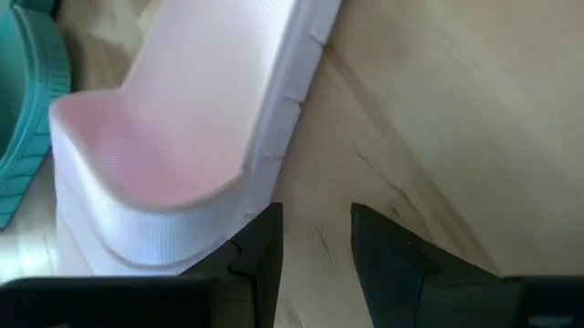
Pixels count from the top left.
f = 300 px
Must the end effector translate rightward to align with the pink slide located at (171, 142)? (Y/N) N
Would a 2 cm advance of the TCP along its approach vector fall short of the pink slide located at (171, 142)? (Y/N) Y
